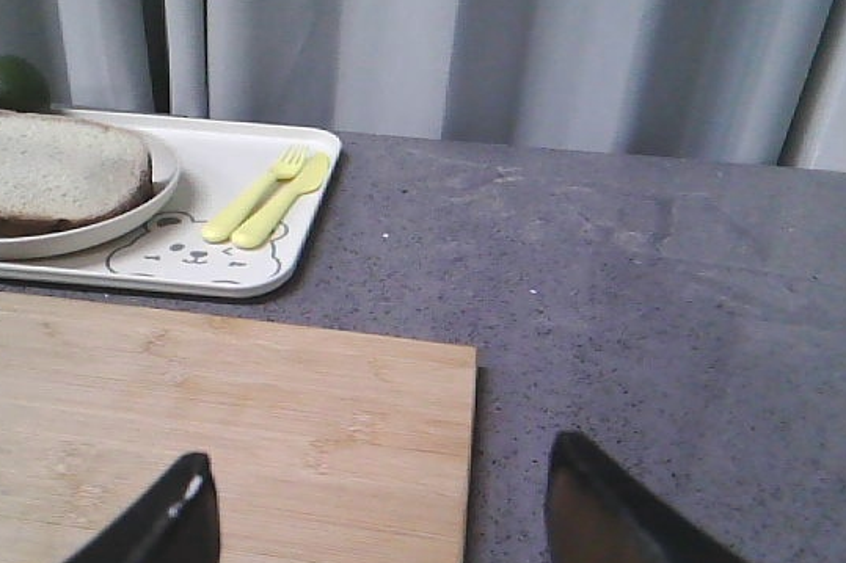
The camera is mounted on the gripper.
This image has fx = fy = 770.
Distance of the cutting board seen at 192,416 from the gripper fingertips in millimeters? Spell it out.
two hundred seventy millimetres
